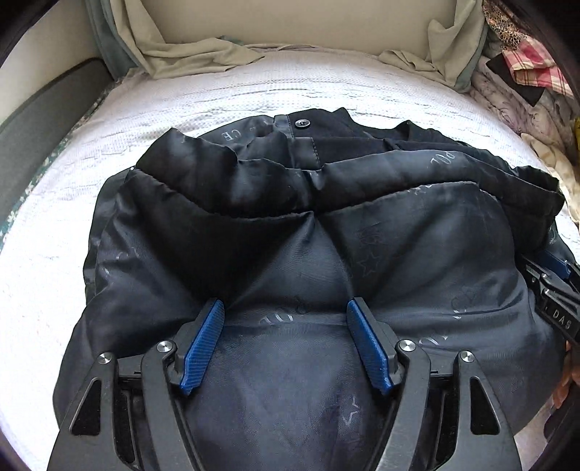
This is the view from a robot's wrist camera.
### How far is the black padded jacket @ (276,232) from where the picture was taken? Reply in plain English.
It's about 4.6 inches away.

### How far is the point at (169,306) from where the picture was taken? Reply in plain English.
It's about 4.0 inches away.

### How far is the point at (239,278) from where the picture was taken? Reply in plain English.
It's about 4.6 inches away.

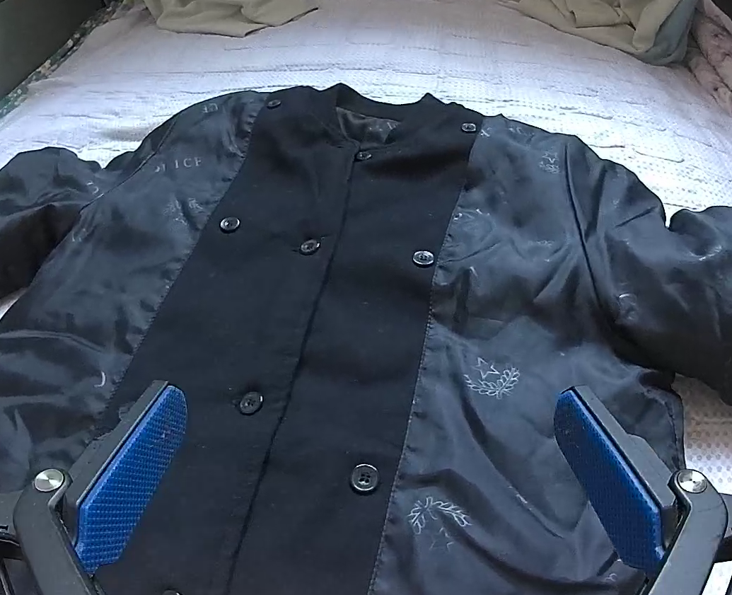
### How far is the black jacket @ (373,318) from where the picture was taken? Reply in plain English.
It's about 10.9 inches away.

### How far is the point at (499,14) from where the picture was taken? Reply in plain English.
It's about 26.6 inches away.

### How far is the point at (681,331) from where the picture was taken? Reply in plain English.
It's about 8.3 inches away.

